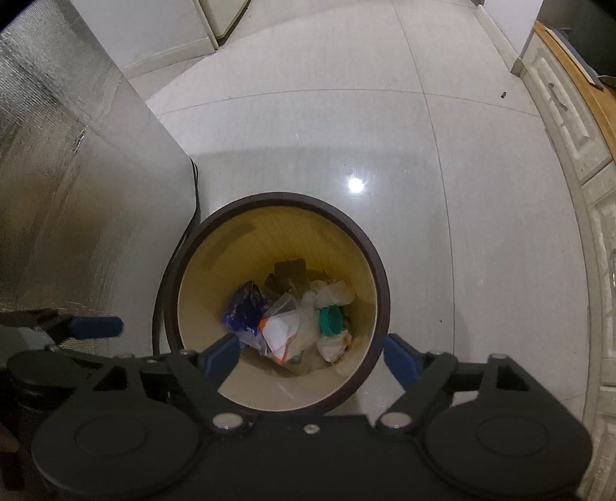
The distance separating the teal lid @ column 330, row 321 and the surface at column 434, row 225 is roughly 11.6 in.
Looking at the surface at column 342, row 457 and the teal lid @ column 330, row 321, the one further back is the teal lid @ column 330, row 321.
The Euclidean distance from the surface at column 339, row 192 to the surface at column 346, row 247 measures 11.1 in.
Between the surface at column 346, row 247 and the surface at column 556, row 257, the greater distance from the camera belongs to the surface at column 556, row 257.
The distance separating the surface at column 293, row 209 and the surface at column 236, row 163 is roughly 15.6 in.
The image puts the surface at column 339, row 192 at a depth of 23.3 in.
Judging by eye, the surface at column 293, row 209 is 12.9 in from the camera.
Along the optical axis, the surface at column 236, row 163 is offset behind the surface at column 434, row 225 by 3.4 in.
